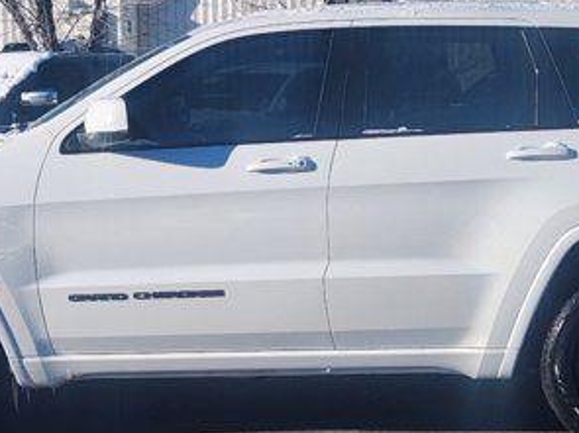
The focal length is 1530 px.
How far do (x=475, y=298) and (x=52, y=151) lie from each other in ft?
5.98

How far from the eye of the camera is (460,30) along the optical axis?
6427 millimetres

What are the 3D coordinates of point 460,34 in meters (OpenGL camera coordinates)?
(0.71, 0.76, -6.42)

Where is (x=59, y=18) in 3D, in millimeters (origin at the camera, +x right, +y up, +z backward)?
(-3761, 3247, -25116)

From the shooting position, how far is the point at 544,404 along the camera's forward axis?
23.8ft

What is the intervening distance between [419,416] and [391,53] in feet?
5.77

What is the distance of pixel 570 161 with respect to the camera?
6.12m

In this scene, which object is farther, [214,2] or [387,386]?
[214,2]

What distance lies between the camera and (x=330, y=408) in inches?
286

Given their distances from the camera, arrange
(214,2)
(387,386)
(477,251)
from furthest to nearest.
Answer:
(214,2)
(387,386)
(477,251)

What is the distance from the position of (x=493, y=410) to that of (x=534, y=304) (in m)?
1.19

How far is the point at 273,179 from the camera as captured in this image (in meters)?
6.16

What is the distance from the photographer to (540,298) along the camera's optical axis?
612cm

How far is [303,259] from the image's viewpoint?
616 centimetres

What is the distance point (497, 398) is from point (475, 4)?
1.97 m

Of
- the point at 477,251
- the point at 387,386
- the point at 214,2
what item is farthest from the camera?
the point at 214,2

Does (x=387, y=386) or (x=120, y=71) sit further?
(x=387, y=386)

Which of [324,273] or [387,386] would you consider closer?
[324,273]

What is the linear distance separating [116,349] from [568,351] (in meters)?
1.83

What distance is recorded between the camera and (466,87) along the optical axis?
6.31 m

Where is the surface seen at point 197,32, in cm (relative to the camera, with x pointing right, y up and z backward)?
(-39, 78, -652)

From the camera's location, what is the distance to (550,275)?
6.10 meters

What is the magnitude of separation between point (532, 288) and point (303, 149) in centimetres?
107
